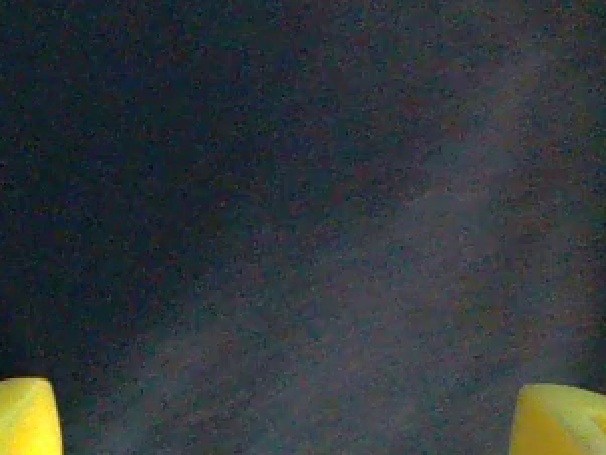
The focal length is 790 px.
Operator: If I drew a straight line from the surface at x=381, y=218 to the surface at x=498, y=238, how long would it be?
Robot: 3.1 cm.
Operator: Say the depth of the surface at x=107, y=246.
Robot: 11.4 cm.
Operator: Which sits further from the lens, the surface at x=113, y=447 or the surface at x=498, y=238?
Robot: The surface at x=498, y=238.
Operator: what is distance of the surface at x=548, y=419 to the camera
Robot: 8.6 cm.
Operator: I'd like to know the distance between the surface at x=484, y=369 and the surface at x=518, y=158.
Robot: 4.3 cm.
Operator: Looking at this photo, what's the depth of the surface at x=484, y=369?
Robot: 16.4 cm.
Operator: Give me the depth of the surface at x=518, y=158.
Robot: 16.2 cm.
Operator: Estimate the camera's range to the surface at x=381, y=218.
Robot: 14.3 cm.
